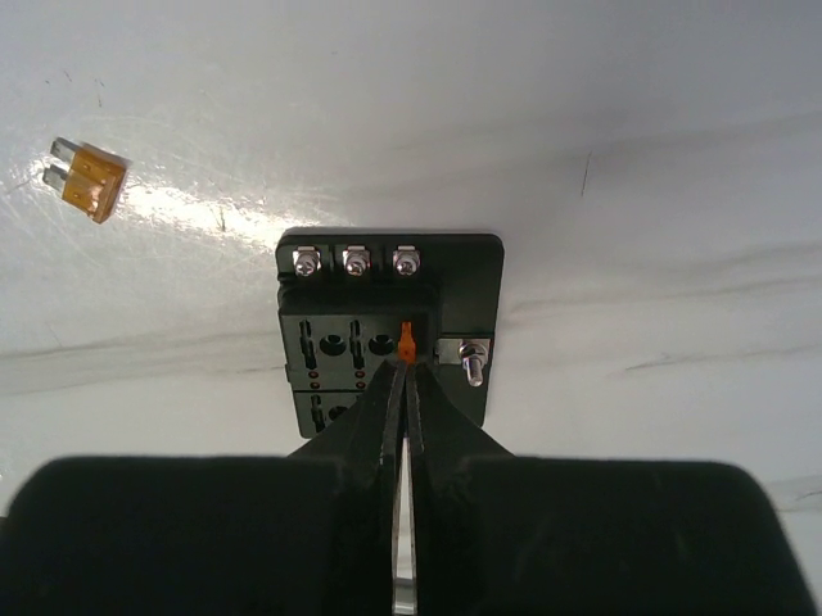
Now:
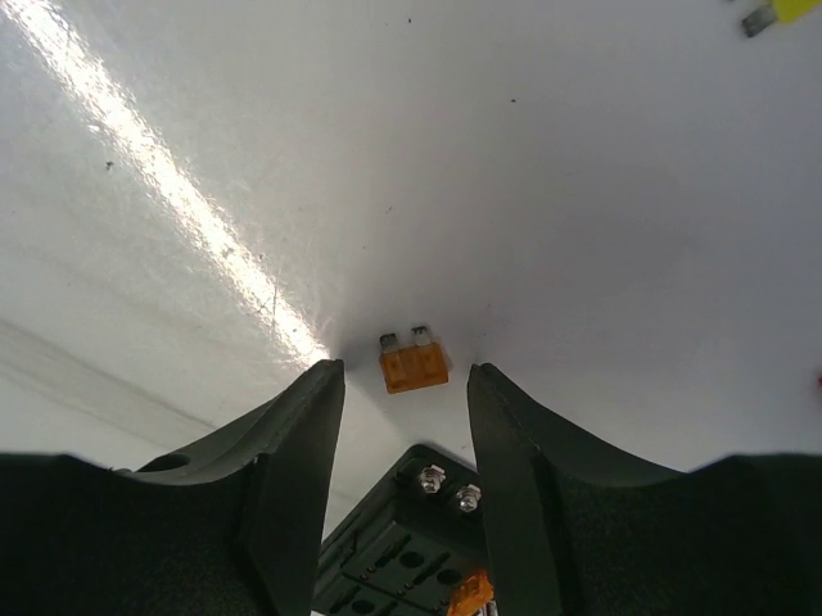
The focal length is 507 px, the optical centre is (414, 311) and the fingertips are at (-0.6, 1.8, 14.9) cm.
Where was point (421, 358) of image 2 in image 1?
[85, 172]
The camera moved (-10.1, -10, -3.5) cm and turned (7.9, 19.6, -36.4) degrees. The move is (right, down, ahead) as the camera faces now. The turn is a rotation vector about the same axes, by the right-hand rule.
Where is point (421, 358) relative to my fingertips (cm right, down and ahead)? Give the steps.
Same point in image 1: (85, 172)
Lens distortion: small
Without the rotation = (85, 172) rotated by (-7.9, -19.6, 36.4) degrees = (-10, -51)
Disparity in x = -10 - 421 = -431 px
Pixels from centre = -10 - 414 = -424 px
Depth = (focal length * move right - pixels from centre * move ahead) / disparity = (507 * (-10.1) - (-424) * (-3.5)) / (-431) = (-5120.7 - 1484) / (-431) = -6604.7 / (-431) = 15.3 cm
Right of the camera = (x - centre x) * depth / focal length = (421 - 414) * 15.3 / 507 = 0.2 cm
Down from the camera = (y - centre y) * depth / focal length = (358 - 311) * 15.3 / 507 = 1.4 cm
From the fingertips = (right, down, depth) - fingertips = (0.2, 1.4, 15.3) - (-0.6, 1.8, 14.9) = (0.8, -0.4, 0.4) cm
Between the fingers? maybe
